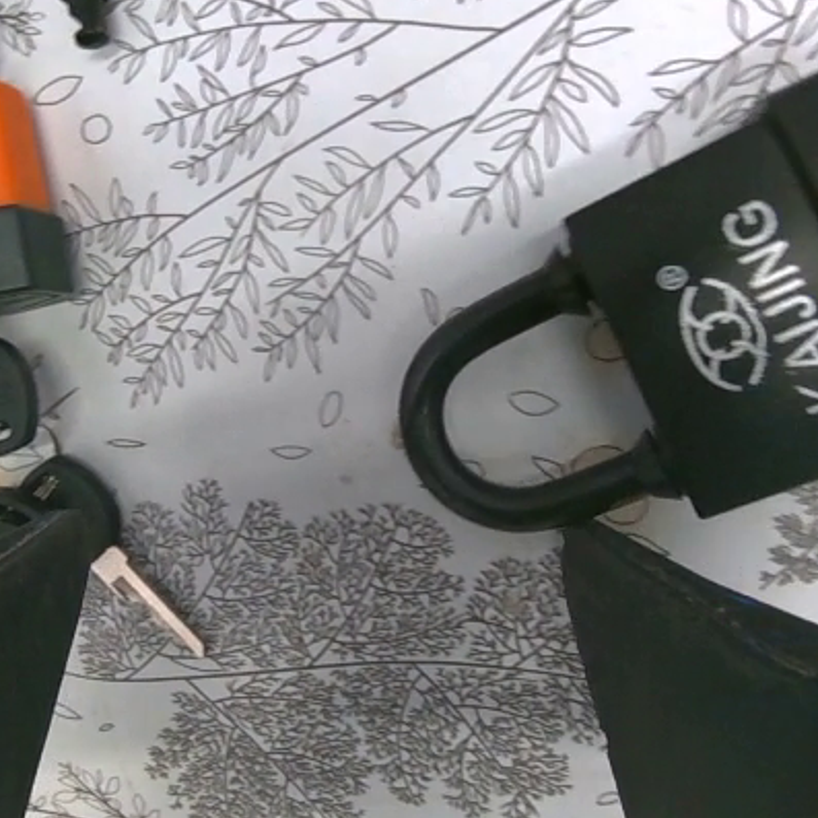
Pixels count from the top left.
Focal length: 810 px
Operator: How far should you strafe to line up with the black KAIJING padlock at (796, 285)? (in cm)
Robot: right 6.6cm
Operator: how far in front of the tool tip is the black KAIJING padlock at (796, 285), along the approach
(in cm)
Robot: approx. 0.6cm
